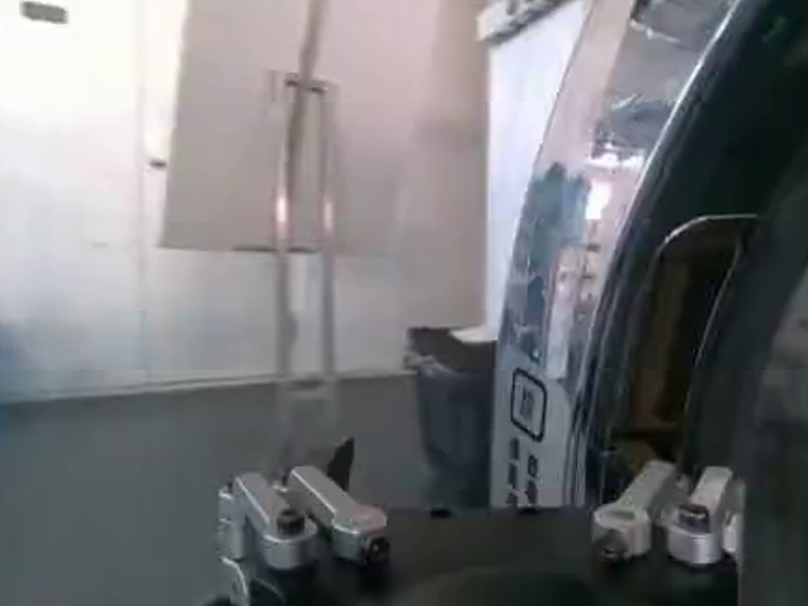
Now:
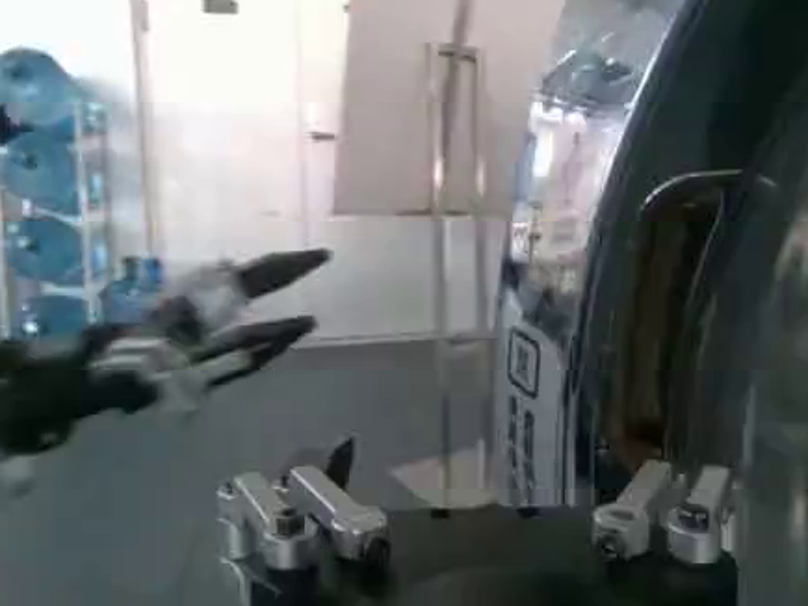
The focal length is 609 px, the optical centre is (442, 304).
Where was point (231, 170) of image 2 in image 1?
[51, 194]
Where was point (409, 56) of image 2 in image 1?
[253, 84]
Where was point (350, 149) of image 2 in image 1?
[178, 178]
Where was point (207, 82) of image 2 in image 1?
[25, 95]
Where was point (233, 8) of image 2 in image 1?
[60, 16]
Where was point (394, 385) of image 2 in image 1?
[236, 434]
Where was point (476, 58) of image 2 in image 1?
[324, 91]
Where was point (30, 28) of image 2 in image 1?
out of view
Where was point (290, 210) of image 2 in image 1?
[124, 243]
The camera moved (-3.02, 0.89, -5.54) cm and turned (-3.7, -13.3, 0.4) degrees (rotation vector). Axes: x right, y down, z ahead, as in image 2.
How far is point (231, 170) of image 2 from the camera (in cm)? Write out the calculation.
Match in image 1: (51, 194)
Lens distortion: small
With the camera's turn undone = (51, 194) rotated by (3.7, 13.3, -0.4) degrees = (223, 169)
Disparity in x = 223 - 231 = -8 px, too small to triangulate
Depth by eye: about 285.8 cm
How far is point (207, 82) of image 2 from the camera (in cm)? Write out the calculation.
Match in image 1: (25, 95)
Lens distortion: too large to triangulate
Depth by eye: about 276.4 cm
